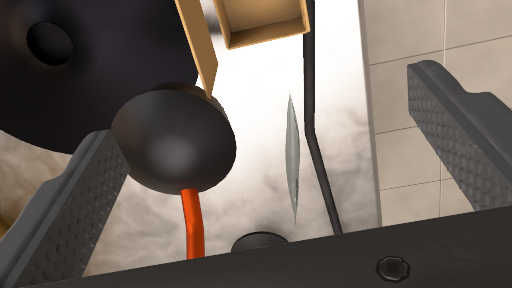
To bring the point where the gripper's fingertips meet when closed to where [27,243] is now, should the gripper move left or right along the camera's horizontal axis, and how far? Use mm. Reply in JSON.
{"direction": "left", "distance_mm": 60}

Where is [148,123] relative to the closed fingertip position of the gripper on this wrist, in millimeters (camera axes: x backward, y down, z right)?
(-198, -9, -94)

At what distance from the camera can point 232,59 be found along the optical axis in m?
0.555

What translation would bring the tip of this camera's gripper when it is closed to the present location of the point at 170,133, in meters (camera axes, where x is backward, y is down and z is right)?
(-0.196, 0.000, -0.075)

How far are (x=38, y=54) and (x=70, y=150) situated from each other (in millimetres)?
153

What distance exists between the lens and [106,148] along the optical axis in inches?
5.83

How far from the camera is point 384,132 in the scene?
160.9cm

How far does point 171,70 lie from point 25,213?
451 mm

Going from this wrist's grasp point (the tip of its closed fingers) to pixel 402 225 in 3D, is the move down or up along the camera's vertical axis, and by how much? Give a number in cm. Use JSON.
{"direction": "down", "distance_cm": 2.2}

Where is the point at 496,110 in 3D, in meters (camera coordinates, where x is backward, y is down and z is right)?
(-0.104, -0.009, 0.062)

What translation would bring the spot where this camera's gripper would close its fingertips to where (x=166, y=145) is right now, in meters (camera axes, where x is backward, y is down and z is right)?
(-0.198, 0.010, -0.079)

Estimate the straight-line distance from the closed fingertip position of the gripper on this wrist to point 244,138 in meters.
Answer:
0.473

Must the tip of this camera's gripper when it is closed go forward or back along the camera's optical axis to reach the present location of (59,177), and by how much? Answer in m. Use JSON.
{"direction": "back", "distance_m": 0.023}

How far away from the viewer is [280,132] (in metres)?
0.619

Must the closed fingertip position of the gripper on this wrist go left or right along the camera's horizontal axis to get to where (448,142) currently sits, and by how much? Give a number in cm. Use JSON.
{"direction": "right", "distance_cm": 5.3}

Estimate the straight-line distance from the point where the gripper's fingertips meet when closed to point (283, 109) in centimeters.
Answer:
44.9

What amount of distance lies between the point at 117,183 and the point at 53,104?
49.0 cm

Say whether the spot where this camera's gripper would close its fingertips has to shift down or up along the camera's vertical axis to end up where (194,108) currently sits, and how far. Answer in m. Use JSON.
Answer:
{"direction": "up", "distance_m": 0.022}

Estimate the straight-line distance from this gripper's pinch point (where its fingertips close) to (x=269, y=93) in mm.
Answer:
436

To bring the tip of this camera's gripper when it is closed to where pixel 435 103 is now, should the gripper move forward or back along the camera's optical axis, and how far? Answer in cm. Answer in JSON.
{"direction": "back", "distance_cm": 3.4}
